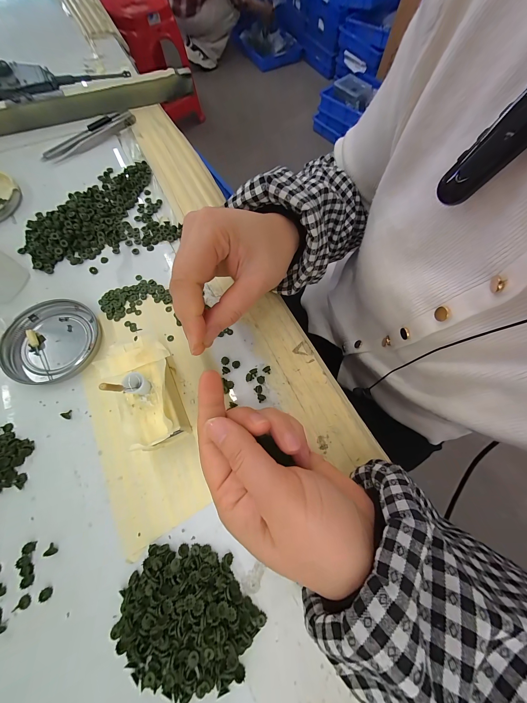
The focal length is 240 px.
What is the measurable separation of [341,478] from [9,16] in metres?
0.851

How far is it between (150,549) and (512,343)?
0.273m

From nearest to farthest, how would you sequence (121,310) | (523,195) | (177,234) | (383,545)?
(383,545)
(523,195)
(121,310)
(177,234)

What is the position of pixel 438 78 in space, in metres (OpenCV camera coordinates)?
(0.107, -0.166, 0.148)

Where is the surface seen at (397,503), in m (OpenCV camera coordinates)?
(0.066, 0.075, 0.120)

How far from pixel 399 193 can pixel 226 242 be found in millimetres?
147

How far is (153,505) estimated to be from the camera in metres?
0.179

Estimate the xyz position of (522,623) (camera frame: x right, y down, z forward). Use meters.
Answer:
(0.109, 0.114, 0.102)

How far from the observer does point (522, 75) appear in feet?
0.403

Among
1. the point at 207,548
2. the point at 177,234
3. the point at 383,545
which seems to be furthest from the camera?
the point at 177,234

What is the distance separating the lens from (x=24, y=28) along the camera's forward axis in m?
0.435

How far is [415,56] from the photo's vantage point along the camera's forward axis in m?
0.155

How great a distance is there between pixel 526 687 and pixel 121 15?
7.338 ft

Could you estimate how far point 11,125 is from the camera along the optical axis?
0.317 m

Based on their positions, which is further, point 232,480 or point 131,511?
point 131,511

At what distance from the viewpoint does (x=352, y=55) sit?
1579 millimetres

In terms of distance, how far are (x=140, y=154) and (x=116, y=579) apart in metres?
0.438

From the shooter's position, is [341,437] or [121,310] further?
[121,310]

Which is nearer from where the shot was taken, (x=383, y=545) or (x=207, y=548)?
(x=383, y=545)

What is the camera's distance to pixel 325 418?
8.06 inches

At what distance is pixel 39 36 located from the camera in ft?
1.469

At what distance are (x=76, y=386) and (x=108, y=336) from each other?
0.050 m

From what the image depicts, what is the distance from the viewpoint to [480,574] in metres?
0.124
